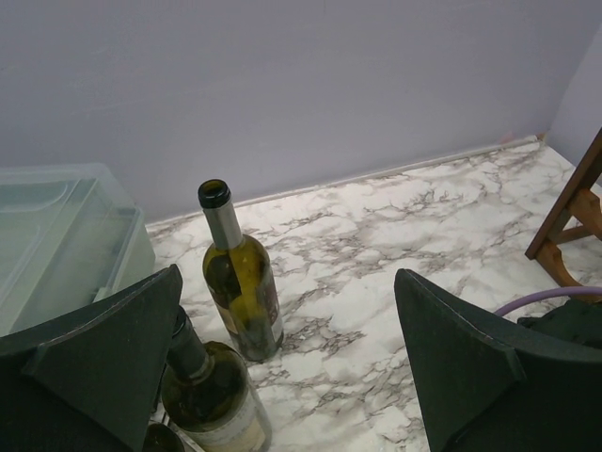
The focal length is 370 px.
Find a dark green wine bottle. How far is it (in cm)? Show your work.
Pixel: (237, 270)
Endpoints: (207, 282), (268, 257)
Size in pixels = √((268 - 207)² + (282 - 257)²) = 66 px
Real size ≈ 6.9 cm
Depth = focal length × real size / size in pixels = 370 × 6.9 / 66 = 38.7 cm
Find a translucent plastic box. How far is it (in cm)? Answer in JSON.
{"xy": [76, 244], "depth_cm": 43.4}
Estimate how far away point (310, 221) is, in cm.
69.8
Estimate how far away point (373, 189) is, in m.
0.749
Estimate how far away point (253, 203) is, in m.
0.741
